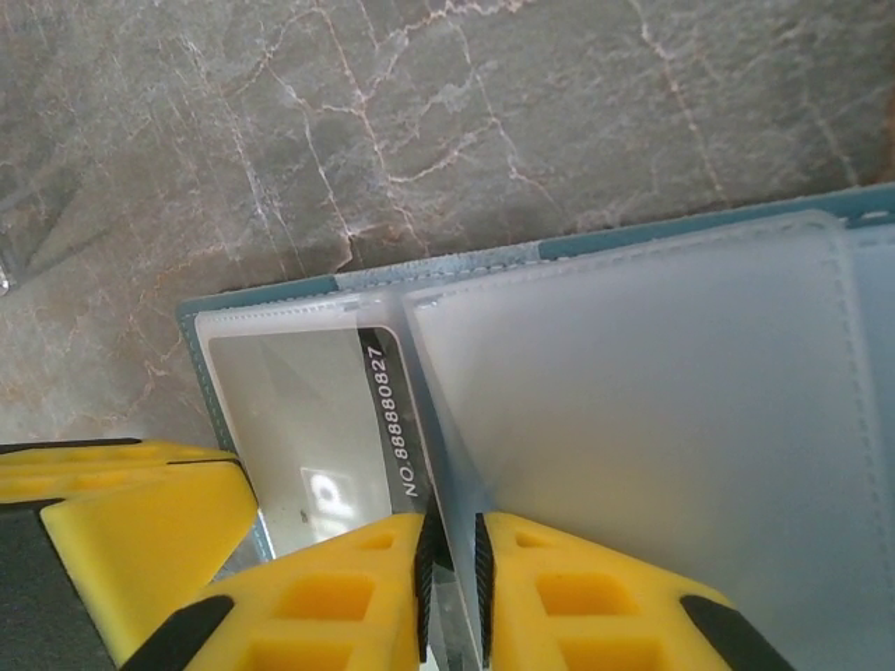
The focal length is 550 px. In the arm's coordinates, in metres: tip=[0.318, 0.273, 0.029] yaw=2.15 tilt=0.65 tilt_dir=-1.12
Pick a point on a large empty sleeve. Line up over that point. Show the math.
Large empty sleeve: at (671, 421)
Going straight down, the gripper lands at: (455, 536)
Error right in the picture ≈ 0.030 m
Error up in the picture ≈ 0.032 m
Picture right, in the arm's axes = (cos(yaw), sin(yaw)) = (cos(2.15), sin(2.15)) = (-0.547, 0.837)
Picture up, in the arm's axes = (-sin(yaw), cos(yaw)) = (-0.837, -0.547)
Move = error right × picture right + error up × picture up = 0.030 × (-0.547, 0.837) + 0.032 × (-0.837, -0.547) = (-0.043, 0.008) m
Goal = tip + move = (0.318, 0.273) + (-0.043, 0.008) = (0.275, 0.281) m
Distance to move = √((-0.043)² + 0.008²) = 0.044 m
Lined up before moving (within 0.02 m)? 0.044 ≥ 0.02, so no
